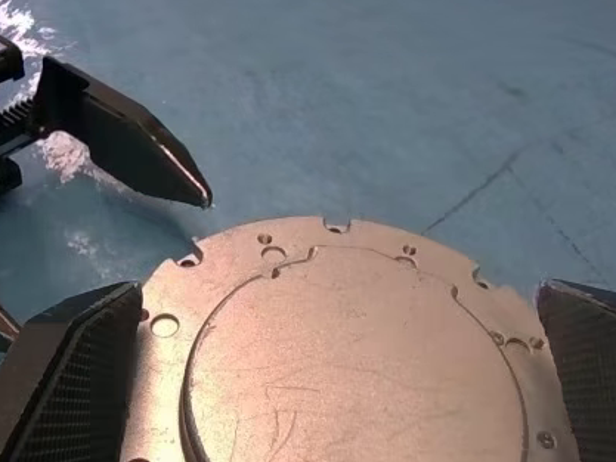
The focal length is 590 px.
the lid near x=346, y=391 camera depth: 9.0 centimetres
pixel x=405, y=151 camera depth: 22.5 centimetres
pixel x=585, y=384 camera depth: 8.8 centimetres
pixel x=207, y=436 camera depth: 8.2 centimetres
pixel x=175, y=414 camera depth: 8.9 centimetres
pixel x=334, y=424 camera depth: 8.6 centimetres
